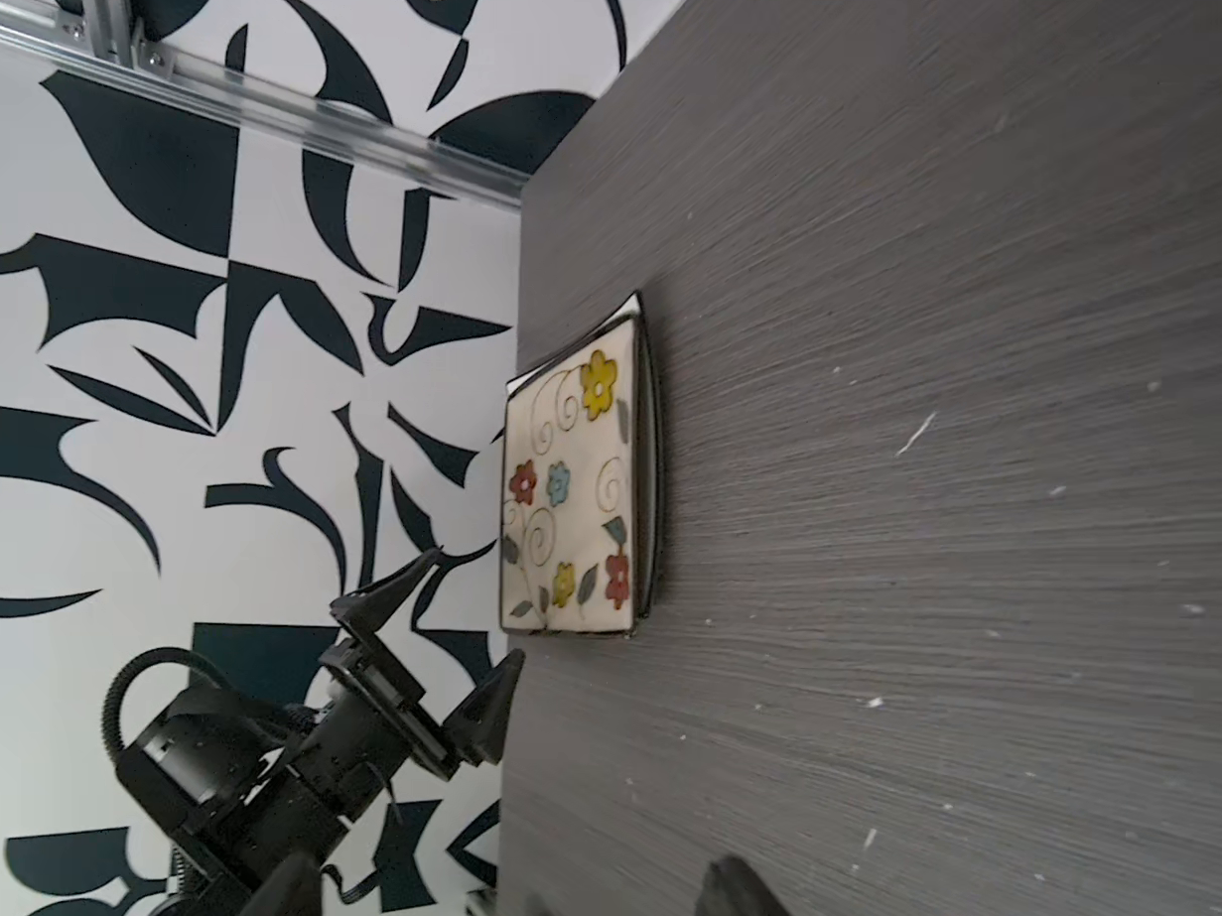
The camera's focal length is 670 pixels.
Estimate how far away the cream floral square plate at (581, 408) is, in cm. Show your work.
Real size: about 21.8 cm
Edge pixels: (574, 633), (585, 336)
Size in the image = sqrt((585 - 574)^2 + (633 - 336)^2) = 297 px
Depth = focal length * real size / size in the image = 670 * 21.8 / 297 = 49.2 cm
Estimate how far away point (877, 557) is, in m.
0.315
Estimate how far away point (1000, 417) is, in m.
0.271
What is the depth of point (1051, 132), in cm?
26.3
